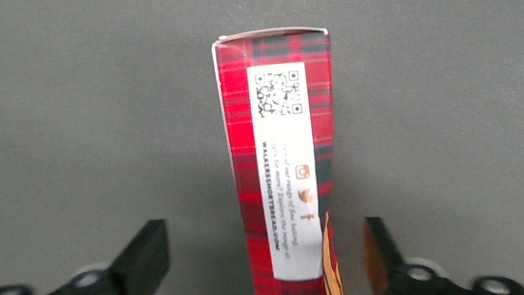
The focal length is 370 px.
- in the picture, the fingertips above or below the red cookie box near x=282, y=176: below
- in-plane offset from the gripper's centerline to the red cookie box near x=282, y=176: right by 10 millimeters, then up by 34 millimeters
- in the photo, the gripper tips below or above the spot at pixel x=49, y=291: above
